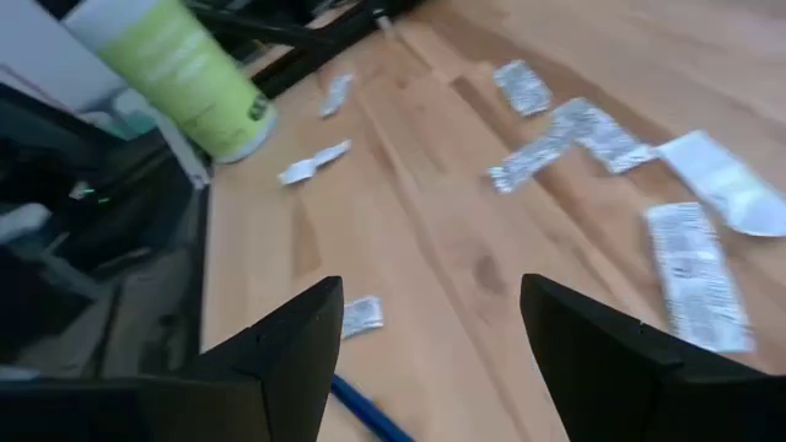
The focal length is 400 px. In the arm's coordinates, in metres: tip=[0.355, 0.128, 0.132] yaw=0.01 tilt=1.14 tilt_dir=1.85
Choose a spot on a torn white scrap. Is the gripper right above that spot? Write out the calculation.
Torn white scrap: at (301, 171)
Where the gripper would land: (558, 412)
Gap right in the image ≈ -0.200 m
Gap up in the image ≈ 0.263 m
Image right, in the arm's axes = (cos(yaw), sin(yaw)) = (cos(0.01), sin(0.01)) = (1.000, 0.010)
Image up, in the arm's axes = (-sin(yaw), cos(yaw)) = (-0.010, 1.000)
Move = gap right × image right + gap up × image up = -0.200 × (1.000, 0.010) + 0.263 × (-0.010, 1.000) = (-0.203, 0.261) m
New position = tip + move = (0.355, 0.128) + (-0.203, 0.261) = (0.152, 0.389) m
Distance to move = √((-0.203)² + 0.261²) = 0.331 m
Lined up (within 0.02 m)? 0.331 ≥ 0.02, so no
